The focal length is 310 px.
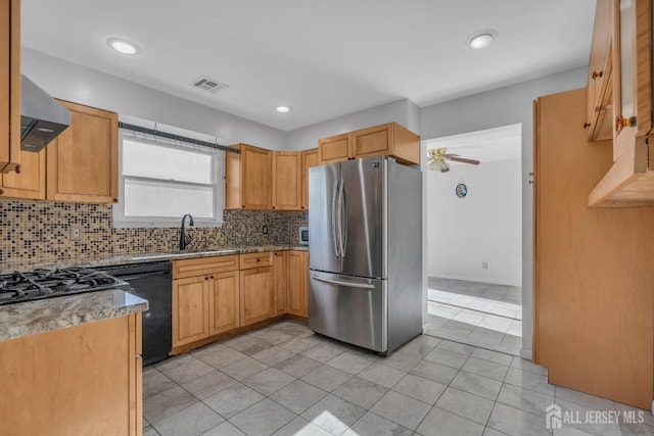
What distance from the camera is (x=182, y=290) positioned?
2.88m

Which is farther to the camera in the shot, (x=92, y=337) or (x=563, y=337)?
(x=563, y=337)

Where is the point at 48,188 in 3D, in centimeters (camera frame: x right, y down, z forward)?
(-213, -23, 235)

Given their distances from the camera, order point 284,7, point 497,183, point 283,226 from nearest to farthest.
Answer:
1. point 284,7
2. point 283,226
3. point 497,183

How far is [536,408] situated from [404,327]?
1.25 metres

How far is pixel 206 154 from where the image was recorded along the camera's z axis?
3.77m

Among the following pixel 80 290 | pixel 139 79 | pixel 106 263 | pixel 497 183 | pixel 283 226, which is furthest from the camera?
pixel 497 183

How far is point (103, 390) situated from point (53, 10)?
7.73 feet

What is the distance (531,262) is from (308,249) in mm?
2274

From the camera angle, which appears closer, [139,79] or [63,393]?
[63,393]

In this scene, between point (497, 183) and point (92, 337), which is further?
point (497, 183)

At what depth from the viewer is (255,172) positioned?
393 centimetres

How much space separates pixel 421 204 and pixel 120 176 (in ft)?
10.4

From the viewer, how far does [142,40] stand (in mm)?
2330

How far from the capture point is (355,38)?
2.32 m

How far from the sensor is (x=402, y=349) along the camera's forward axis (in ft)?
9.95

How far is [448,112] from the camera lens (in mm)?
3434

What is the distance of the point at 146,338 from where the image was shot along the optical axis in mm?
2613

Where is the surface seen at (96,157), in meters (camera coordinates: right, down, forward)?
(-1.95, -0.51, 2.60)

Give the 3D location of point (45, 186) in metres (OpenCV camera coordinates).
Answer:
(-2.14, -0.24, 2.34)

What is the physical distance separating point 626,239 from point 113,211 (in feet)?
13.6

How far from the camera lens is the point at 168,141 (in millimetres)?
3336

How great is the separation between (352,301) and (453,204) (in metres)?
4.50
